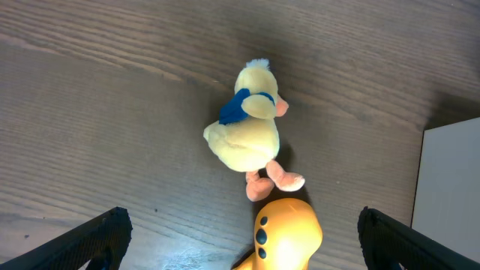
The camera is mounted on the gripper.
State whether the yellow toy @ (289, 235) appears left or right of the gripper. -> right
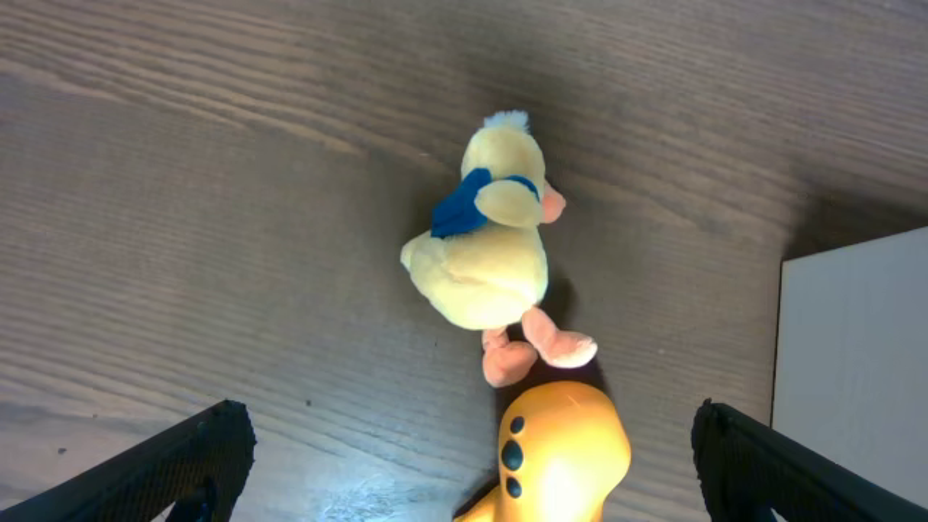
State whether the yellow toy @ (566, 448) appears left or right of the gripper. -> right
